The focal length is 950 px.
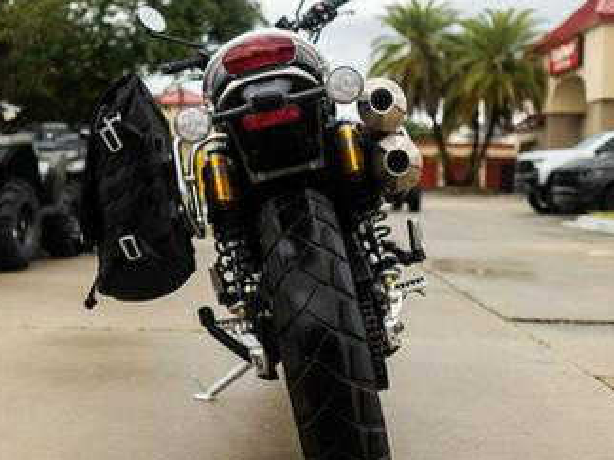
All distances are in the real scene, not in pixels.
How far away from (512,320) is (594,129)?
28.2 meters

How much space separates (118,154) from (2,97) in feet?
70.0

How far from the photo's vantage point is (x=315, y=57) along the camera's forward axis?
129 inches

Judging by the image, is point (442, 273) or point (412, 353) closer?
point (412, 353)

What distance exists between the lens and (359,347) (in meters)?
2.61

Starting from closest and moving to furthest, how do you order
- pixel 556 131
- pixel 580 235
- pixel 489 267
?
pixel 489 267 < pixel 580 235 < pixel 556 131

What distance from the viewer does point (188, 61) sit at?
3864mm

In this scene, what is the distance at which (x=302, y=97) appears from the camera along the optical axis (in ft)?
9.89

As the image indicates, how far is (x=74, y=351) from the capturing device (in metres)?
5.03

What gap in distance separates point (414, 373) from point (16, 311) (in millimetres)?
3027

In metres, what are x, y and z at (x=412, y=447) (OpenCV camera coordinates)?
(0.37, 0.78, 3.43)

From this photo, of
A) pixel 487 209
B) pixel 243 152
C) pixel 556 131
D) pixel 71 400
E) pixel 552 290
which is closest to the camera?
pixel 243 152

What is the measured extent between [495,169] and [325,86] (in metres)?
48.6

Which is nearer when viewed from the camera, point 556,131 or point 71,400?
point 71,400

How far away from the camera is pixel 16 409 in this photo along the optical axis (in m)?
3.81

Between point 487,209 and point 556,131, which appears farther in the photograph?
point 556,131

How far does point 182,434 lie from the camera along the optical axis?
140 inches

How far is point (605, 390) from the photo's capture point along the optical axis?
429cm

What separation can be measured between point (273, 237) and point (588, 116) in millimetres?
33301

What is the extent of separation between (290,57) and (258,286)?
2.59 ft

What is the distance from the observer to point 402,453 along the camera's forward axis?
335cm

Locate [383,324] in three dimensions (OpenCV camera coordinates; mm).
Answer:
(262, 324, 3276)

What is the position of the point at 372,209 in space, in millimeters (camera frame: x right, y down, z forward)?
(233, -76, 3415)
